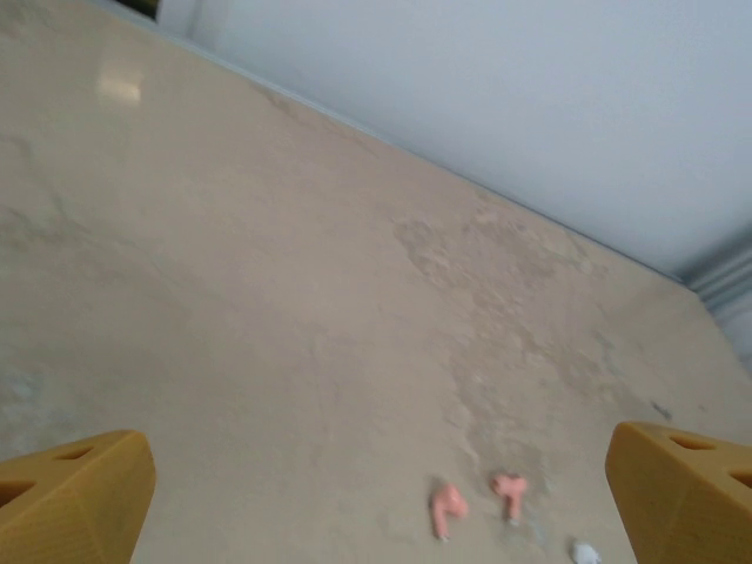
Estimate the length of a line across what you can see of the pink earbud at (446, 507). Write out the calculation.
Physical size: about 2.6 cm
Opposite edges: (433, 525), (458, 493)
Size in the image = sqrt((458 - 433)^2 + (525 - 493)^2) = 41 px
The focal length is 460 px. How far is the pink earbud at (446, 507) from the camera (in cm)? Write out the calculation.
Distance from the camera = focal length * physical size / size in the image = 460 * 2.6 / 41 = 29.2 cm
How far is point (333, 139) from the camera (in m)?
0.479
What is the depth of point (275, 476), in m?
0.248
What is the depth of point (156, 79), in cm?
38.8
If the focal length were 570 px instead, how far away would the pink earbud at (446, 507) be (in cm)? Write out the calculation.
Distance from the camera = focal length * physical size / size in the image = 570 * 2.6 / 41 = 36.1 cm
